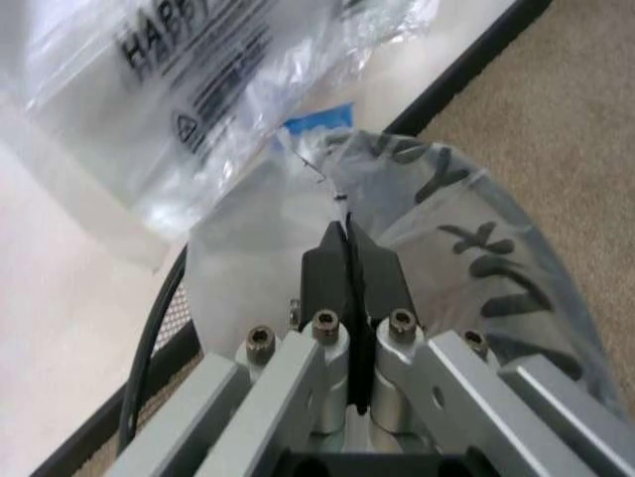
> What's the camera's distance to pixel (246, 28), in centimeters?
26.9 cm
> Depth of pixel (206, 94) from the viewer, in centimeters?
27.3 cm
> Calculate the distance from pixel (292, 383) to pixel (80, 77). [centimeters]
22.5 cm
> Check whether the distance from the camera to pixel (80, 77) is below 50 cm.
yes
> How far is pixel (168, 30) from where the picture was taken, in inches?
9.0 in
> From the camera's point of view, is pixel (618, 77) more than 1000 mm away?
no
